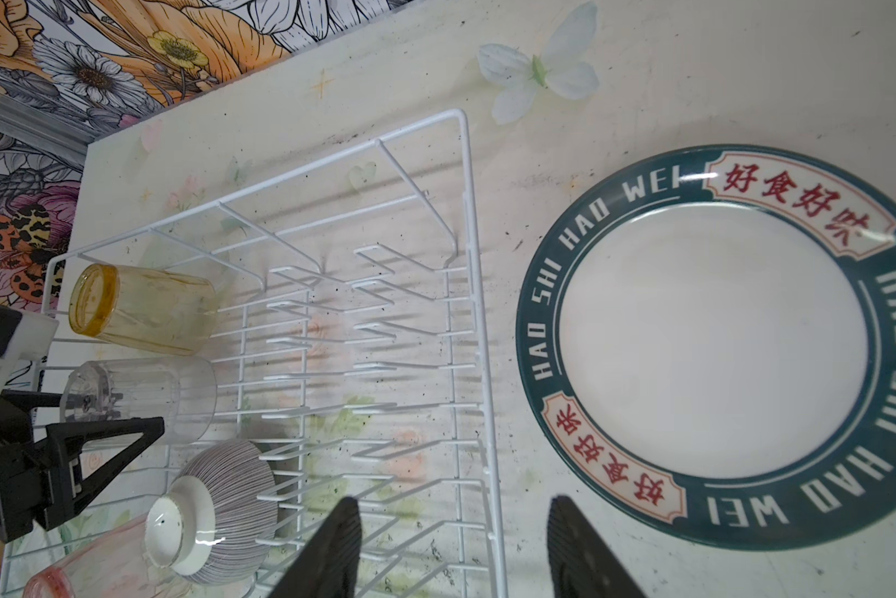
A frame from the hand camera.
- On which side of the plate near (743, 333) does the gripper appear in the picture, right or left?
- left
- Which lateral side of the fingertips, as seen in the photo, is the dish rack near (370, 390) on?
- left
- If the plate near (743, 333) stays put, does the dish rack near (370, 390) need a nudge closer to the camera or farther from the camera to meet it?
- closer
